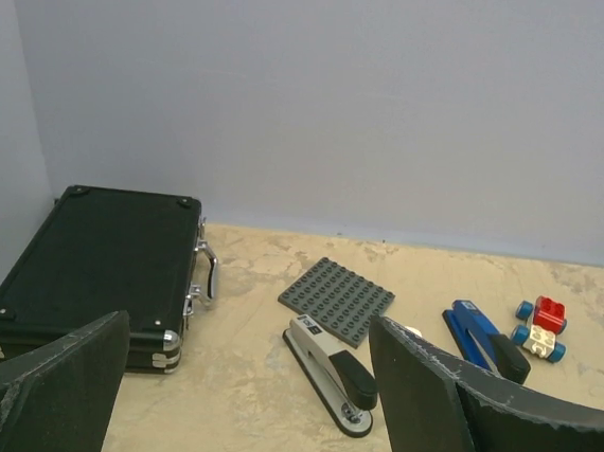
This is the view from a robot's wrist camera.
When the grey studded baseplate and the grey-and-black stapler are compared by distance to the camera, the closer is the grey-and-black stapler.
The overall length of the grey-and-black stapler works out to 5.8 inches.
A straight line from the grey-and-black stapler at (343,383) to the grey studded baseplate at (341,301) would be 6.9 inches long.
